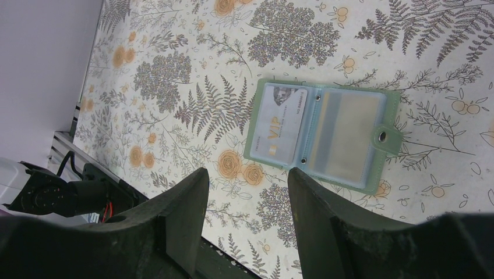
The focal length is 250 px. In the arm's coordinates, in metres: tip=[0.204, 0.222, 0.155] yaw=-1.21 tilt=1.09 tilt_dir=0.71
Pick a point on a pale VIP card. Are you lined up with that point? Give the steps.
Pale VIP card: pixel (278, 122)
Where the gripper would land, going straight down: (323, 171)
Offset right in the picture ≈ -0.051 m
Offset up in the picture ≈ 0.058 m
Picture right, in the arm's axes = (cos(yaw), sin(yaw)) = (cos(-1.21), sin(-1.21)) = (0.353, -0.936)
Picture up, in the arm's axes = (-sin(yaw), cos(yaw)) = (0.936, 0.353)
Move = offset right × picture right + offset up × picture up = -0.051 × (0.353, -0.936) + 0.058 × (0.936, 0.353) = (0.036, 0.068) m
New position = tip + move = (0.204, 0.222) + (0.036, 0.068) = (0.240, 0.290) m
Distance to move = √(0.036² + 0.068²) = 0.077 m
Lined up (within 0.02 m)? 0.077 ≥ 0.02, so no
